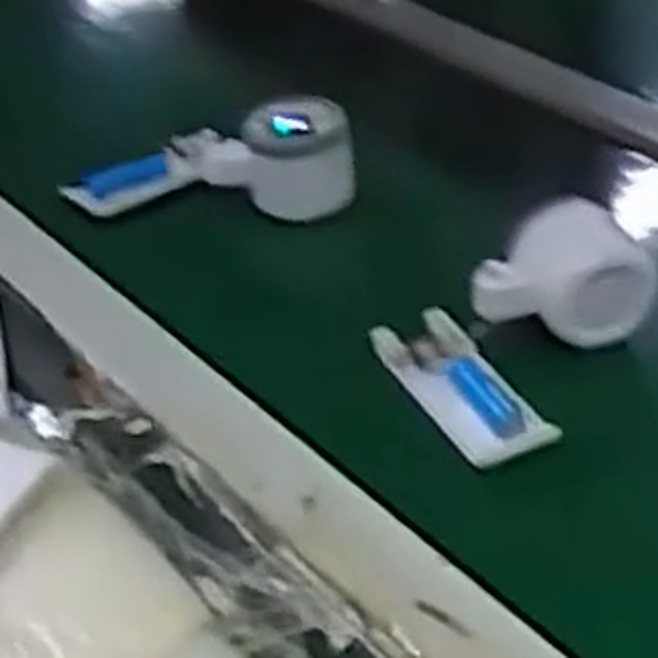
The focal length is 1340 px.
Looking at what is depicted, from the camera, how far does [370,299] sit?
0.769 meters

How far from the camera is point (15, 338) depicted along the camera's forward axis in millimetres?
681

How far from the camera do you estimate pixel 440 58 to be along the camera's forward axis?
926mm

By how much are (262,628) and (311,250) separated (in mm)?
293

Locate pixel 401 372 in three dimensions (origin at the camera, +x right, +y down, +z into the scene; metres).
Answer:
(0.034, 0.021, 0.636)

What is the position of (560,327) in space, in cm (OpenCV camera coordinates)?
(11.0, -0.1, 63.7)

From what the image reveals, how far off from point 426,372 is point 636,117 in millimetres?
292

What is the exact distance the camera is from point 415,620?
1.721 ft

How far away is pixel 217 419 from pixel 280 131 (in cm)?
19.5

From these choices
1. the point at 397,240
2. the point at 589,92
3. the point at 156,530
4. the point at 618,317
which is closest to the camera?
the point at 156,530

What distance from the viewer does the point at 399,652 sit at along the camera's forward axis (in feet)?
1.679

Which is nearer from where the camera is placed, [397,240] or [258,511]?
[258,511]

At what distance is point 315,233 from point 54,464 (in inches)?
9.17

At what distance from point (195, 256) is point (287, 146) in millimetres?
89

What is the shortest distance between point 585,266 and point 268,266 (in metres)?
0.219

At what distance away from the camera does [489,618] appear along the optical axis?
0.519 m

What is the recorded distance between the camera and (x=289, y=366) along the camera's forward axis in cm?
79.5

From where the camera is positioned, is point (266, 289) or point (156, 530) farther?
point (266, 289)

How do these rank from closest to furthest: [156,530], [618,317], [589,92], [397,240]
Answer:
[156,530], [618,317], [397,240], [589,92]

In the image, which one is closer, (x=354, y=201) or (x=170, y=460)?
(x=170, y=460)

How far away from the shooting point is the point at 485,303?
0.632m

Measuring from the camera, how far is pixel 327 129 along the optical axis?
0.755 meters

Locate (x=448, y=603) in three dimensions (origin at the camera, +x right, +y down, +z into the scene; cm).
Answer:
(4.7, 10.7, 52.7)
